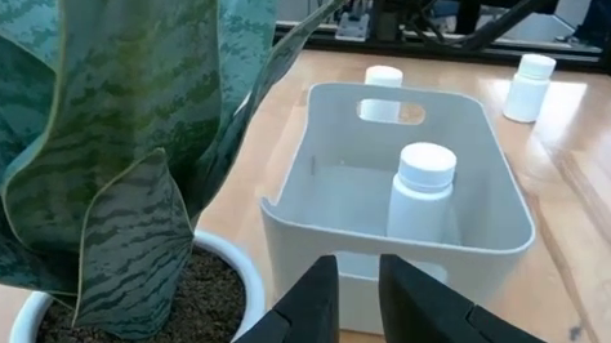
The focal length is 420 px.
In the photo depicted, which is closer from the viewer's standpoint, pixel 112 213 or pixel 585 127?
pixel 112 213

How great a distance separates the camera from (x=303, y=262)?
20.9cm

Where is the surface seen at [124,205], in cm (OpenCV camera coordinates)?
(-4.1, 0.8, 9.5)

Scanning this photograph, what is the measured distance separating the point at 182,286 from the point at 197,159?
0.081 meters

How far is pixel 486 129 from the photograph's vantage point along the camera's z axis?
297 mm

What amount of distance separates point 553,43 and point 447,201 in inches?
22.90

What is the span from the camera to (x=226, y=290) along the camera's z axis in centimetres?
17.5

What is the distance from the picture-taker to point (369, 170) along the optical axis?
0.382 m

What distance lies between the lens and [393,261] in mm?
98

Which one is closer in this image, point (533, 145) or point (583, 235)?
point (583, 235)

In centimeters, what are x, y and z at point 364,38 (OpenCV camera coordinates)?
(9.5, -21.5, 68.6)

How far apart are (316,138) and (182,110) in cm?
26.5

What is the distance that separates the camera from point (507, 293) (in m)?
0.264

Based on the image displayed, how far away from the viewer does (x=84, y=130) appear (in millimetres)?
81

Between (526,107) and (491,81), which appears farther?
(491,81)

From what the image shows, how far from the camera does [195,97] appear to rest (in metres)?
0.101

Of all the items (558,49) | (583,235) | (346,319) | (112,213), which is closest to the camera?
(112,213)

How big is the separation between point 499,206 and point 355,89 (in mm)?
156

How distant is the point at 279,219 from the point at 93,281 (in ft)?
0.322

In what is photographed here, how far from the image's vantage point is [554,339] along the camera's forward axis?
234mm

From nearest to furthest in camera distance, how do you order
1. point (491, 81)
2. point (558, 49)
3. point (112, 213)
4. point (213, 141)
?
1. point (112, 213)
2. point (213, 141)
3. point (491, 81)
4. point (558, 49)

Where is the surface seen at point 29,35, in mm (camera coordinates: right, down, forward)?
(-86, -42, 133)
